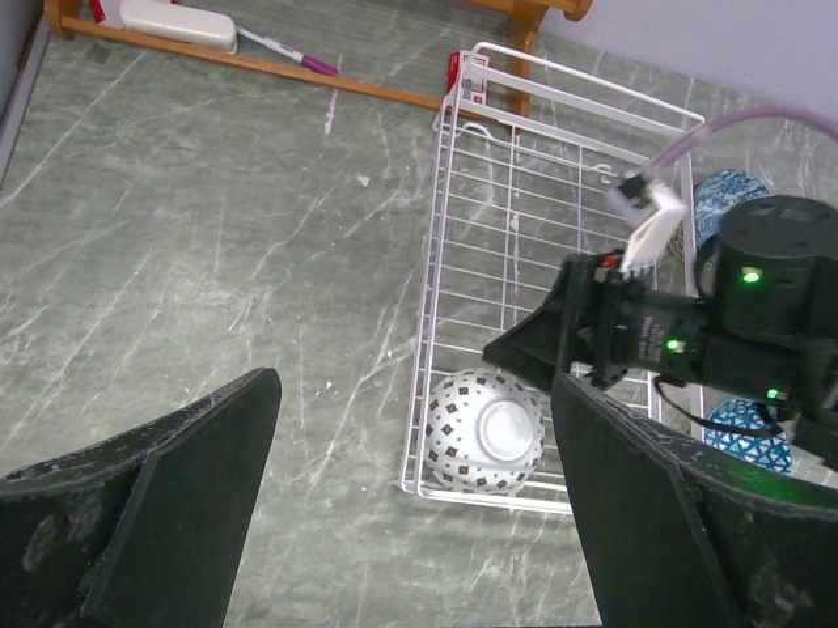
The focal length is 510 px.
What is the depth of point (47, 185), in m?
0.464
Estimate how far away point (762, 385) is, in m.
0.299
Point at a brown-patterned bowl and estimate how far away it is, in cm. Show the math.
Pixel: (485, 431)
Opposite edges: (426, 428), (543, 434)
Size in the image = √((543 − 426)² + (434 − 428)²) = 117 px
Real size ≈ 10.0 cm
Depth = focal length × real size ÷ size in the image = 510 × 10.0 ÷ 117 = 43.6 cm
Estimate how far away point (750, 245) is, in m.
0.261
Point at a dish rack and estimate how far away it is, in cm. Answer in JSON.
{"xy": [519, 182], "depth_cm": 60.4}
